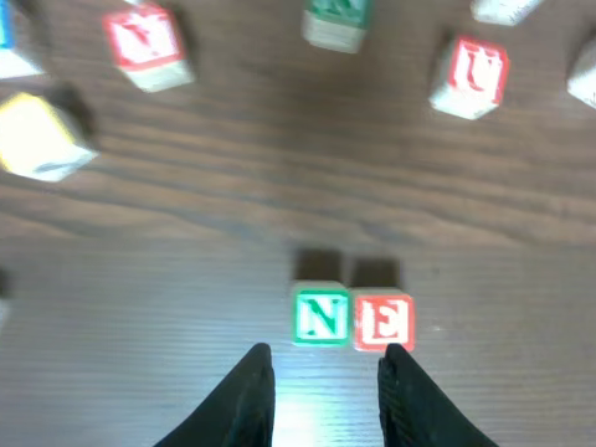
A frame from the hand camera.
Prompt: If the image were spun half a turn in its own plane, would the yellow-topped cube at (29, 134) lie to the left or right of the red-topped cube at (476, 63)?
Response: Right.

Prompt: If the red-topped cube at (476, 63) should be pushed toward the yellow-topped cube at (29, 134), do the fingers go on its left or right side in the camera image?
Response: Right.

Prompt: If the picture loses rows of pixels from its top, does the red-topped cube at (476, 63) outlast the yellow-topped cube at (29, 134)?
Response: No.

